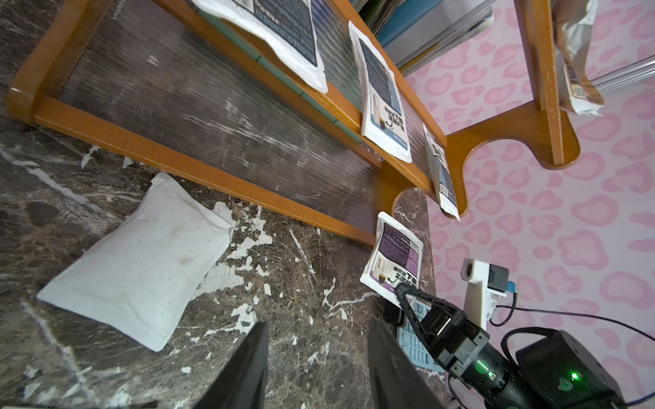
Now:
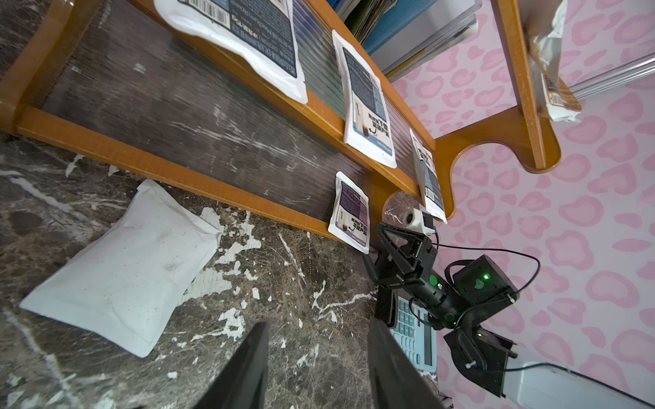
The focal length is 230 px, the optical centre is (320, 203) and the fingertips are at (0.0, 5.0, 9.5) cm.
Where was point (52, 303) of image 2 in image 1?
[68, 295]
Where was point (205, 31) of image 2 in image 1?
[230, 14]
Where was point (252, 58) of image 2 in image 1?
[275, 44]
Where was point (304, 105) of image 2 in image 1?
[324, 95]
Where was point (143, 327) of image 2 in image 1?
[157, 320]
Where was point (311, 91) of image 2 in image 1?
[330, 81]
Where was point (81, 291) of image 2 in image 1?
[97, 283]
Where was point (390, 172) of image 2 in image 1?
[405, 167]
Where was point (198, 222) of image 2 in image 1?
[210, 216]
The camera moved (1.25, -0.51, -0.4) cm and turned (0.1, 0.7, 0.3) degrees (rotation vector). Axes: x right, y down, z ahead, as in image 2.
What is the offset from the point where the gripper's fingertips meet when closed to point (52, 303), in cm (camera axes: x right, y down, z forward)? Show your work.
In image 1: (68, 295)
Lens distortion: small, but non-square pixels can throw off triangulation
Estimated depth ≈ 16.7 cm
Right of the camera ≈ -19.6 cm
Down from the camera ≈ 6.8 cm
Offset = (right, down, depth) - fingertips = (-19.6, 6.8, 16.7) - (0.0, 5.0, 9.5) = (-19.6, 1.8, 7.2) cm
Between the fingers? no
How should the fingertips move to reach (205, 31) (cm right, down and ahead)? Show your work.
In image 1: (230, 14)
Lens distortion: small
With the camera's turn undone = (230, 14) rotated by (-0.1, -0.7, -0.3) degrees = (226, 14)
Disparity in x = 226 - 205 = 21 px
Pixels from centre = 226 - 320 = -94 px
Depth = (focal length · move right - pixels from centre · move ahead) / disparity = (230 · 1.25 - (-94) · (-0.4)) / 21 = (287.5 - 37.6) / 21 = 249.9 / 21 = 11.9 cm
Right of the camera ≈ -5.9 cm
Down from the camera ≈ -8.4 cm
Offset = (right, down, depth) - fingertips = (-5.9, -8.4, 11.9) - (0.0, 5.0, 9.5) = (-5.9, -13.4, 2.4) cm
Between the fingers? no
